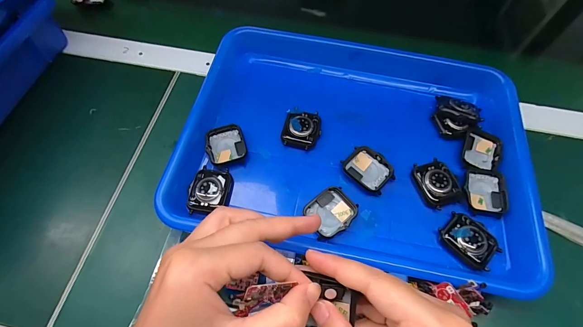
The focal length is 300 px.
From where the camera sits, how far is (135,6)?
1.27 m

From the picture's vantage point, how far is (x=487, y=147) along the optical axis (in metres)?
0.31

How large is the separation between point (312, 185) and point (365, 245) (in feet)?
0.24

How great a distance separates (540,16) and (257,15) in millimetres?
1504

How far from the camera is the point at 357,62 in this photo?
35.6cm

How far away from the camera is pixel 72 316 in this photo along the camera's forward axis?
10.31 inches

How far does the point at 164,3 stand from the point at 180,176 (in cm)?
138.4

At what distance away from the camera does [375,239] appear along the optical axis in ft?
0.88

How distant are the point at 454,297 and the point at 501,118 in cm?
20.4

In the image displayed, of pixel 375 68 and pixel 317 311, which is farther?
pixel 375 68

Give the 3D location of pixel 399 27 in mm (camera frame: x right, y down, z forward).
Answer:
(740, -937, 2090)

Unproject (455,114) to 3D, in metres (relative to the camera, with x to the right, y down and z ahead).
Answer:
(0.169, -0.051, 0.312)

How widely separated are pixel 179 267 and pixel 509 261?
270 mm

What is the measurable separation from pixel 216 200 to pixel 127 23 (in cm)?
134.9

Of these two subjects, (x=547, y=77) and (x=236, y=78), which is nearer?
(x=236, y=78)

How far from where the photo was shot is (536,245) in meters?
0.25

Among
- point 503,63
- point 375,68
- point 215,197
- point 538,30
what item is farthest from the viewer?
point 503,63

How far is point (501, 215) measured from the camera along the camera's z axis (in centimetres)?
27.9

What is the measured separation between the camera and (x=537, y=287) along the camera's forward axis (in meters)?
0.23

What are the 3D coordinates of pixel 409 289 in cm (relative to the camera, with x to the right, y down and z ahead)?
(6.0, 6.5, 15.5)

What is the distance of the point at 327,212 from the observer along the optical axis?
277 millimetres

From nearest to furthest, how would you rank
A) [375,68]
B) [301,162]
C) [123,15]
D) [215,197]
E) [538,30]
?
1. [215,197]
2. [301,162]
3. [375,68]
4. [123,15]
5. [538,30]

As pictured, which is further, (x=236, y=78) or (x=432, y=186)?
(x=236, y=78)
